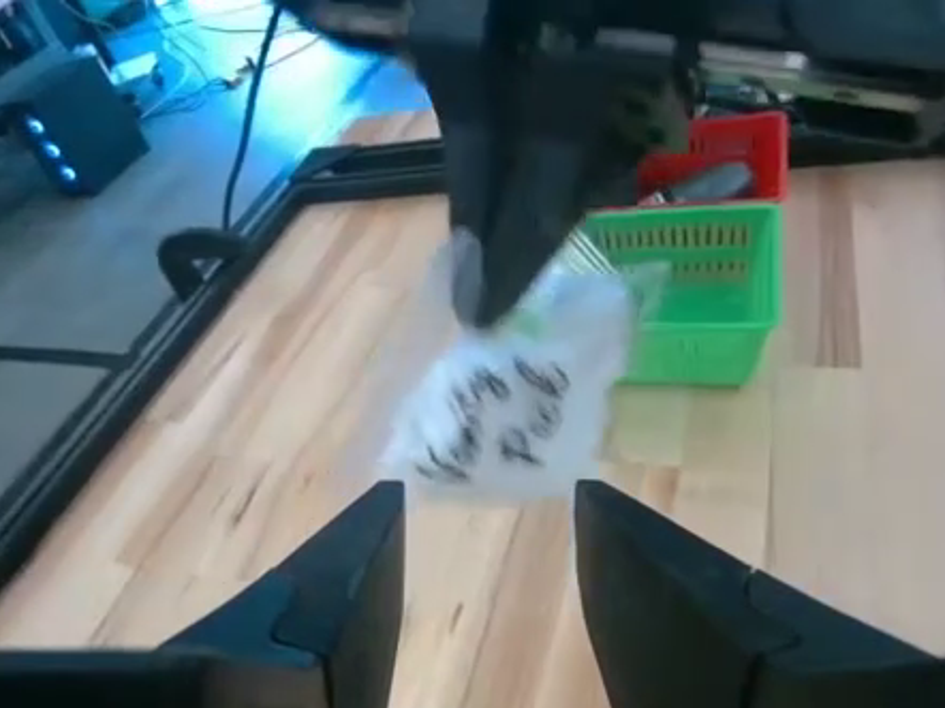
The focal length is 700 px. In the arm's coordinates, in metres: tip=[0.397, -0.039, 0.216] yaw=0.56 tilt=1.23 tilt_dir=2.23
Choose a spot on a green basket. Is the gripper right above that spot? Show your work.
Green basket: at (719, 242)
Where the gripper would land: below the image
Gap right in the image ≈ 0.128 m
Gap up in the image ≈ 0.322 m
Image right, in the arm's axes = (cos(yaw), sin(yaw)) = (cos(0.56), sin(0.56)) = (0.847, 0.531)
Image up, in the arm's axes = (-sin(yaw), cos(yaw)) = (-0.531, 0.847)
Move = gap right × image right + gap up × image up = 0.128 × (0.847, 0.531) + 0.322 × (-0.531, 0.847) = (-0.063, 0.341) m
Target = tip + move = (0.397, -0.039) + (-0.063, 0.341) = (0.334, 0.302) m
Distance to move = √((-0.063)² + 0.341²) = 0.347 m
Lined up (within 0.02 m)? 0.347 ≥ 0.02, so no
